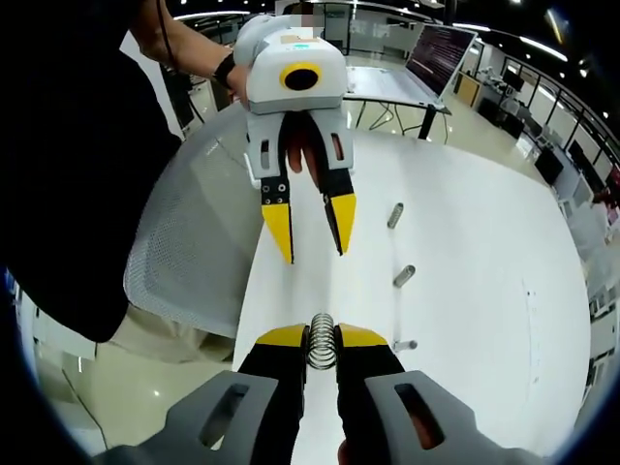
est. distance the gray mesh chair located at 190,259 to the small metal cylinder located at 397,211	318mm
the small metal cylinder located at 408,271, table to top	56mm
